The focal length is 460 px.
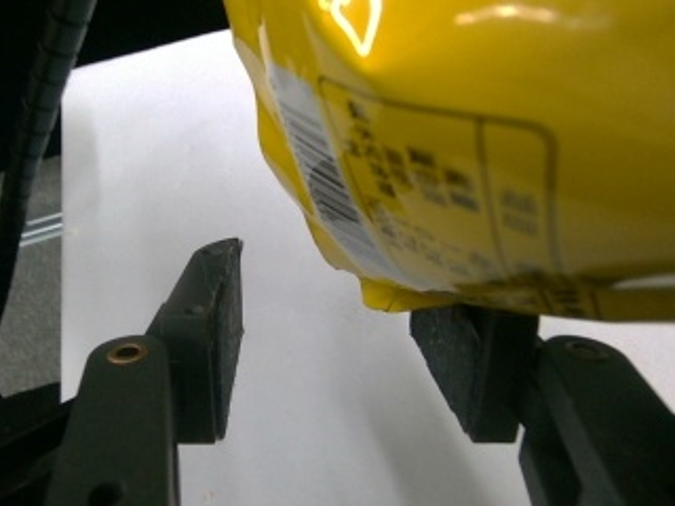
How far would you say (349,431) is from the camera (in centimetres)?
15.2

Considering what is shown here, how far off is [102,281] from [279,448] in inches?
4.19

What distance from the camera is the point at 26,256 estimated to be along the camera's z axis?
40.41 inches

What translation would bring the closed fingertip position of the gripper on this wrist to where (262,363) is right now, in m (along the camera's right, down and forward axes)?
(-0.025, 0.034, 0.054)

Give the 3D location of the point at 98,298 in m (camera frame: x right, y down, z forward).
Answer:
(-0.102, 0.019, 0.186)

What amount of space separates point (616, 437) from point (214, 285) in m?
0.064

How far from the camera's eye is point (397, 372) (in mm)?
165

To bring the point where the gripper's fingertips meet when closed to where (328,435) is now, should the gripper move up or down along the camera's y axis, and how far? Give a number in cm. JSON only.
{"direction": "down", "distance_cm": 5.4}

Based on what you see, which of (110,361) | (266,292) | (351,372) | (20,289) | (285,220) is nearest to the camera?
(110,361)

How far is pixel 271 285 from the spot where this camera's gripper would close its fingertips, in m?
0.080

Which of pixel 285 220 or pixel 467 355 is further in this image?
pixel 285 220

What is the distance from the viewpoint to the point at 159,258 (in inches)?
7.79

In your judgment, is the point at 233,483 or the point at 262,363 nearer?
the point at 233,483

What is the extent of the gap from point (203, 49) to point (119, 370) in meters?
0.291

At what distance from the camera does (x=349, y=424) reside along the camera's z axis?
15.4 cm

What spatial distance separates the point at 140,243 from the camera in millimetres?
203

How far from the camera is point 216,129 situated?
24.9cm

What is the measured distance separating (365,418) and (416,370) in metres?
0.025

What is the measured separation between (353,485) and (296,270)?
0.085 m

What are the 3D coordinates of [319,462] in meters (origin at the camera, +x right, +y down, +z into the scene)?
(-0.006, 0.067, 0.146)

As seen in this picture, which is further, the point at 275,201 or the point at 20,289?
the point at 20,289

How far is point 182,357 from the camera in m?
0.072

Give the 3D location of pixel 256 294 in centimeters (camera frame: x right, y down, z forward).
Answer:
(-3.4, 1.7, 18.6)

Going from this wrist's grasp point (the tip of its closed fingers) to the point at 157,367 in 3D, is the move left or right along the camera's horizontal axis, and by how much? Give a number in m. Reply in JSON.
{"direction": "left", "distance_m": 0.024}

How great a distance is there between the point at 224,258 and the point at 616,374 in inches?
2.76

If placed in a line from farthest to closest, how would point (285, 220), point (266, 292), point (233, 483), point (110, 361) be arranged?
point (285, 220) → point (266, 292) → point (233, 483) → point (110, 361)

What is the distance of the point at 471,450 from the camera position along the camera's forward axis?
14.8 cm
